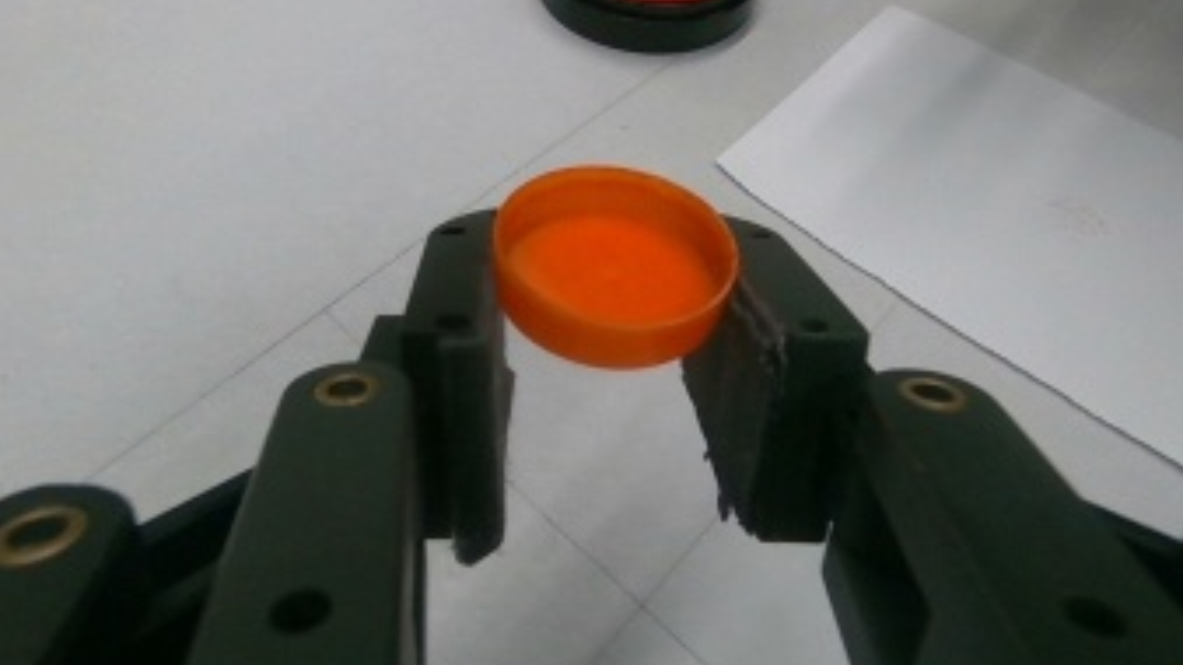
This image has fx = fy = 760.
Can I get the width of the small round orange plastic cap? Tell me briefly. Best guess: 1.3 inches.
please estimate depth for the small round orange plastic cap
Tell me briefly. Close to 4.2 inches.
